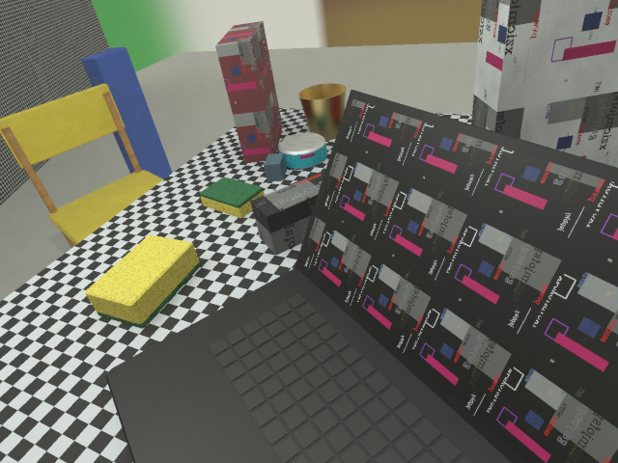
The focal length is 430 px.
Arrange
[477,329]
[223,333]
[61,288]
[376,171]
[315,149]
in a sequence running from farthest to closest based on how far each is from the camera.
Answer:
[315,149], [61,288], [223,333], [376,171], [477,329]

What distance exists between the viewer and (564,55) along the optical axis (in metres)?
0.388

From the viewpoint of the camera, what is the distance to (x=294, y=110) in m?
0.988

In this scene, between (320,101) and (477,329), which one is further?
(320,101)

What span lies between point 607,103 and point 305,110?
1.635 feet

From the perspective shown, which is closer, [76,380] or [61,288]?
[76,380]

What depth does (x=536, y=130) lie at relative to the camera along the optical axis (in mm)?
429

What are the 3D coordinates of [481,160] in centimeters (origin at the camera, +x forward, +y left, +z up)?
(33.5, -13.5, 5.5)

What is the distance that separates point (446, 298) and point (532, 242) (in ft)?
0.273

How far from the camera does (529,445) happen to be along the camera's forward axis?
0.299 meters

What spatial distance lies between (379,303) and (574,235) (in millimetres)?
181

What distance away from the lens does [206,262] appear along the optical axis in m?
0.570

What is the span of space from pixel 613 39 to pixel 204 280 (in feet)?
1.622

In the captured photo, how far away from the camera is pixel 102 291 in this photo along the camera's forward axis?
0.488m

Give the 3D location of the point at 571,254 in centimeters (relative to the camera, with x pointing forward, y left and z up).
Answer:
(28.3, -17.3, -1.5)

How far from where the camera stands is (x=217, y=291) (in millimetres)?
521

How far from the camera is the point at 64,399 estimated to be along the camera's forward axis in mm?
423

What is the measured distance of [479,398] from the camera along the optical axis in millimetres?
329

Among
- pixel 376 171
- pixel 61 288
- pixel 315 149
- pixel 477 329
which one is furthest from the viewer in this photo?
pixel 315 149

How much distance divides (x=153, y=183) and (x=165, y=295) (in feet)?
4.635

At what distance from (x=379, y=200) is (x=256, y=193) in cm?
28.3

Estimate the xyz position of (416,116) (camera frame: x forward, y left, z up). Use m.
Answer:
(0.385, -0.097, 0.104)
